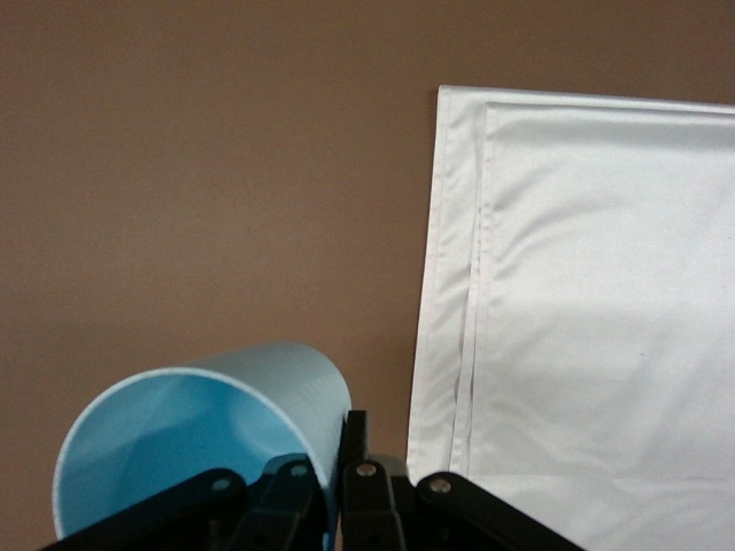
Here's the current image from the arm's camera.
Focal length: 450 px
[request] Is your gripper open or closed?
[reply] It looks closed, with its fingers pinched together around the wall of the cup.
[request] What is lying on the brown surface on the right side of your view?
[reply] a folded white cloth
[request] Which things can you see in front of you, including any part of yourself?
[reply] light blue cup, folded white cloth, brown surface, black gripper
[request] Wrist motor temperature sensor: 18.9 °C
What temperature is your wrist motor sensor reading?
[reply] 18.9 °C
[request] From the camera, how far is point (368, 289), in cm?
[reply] About 42.9 centimetres
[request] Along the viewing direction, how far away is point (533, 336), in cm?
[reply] About 42.8 centimetres
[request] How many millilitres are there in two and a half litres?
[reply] 2500 millilitres
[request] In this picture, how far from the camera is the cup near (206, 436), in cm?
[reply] About 17.4 centimetres
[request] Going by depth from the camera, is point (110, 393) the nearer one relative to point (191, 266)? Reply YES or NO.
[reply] YES
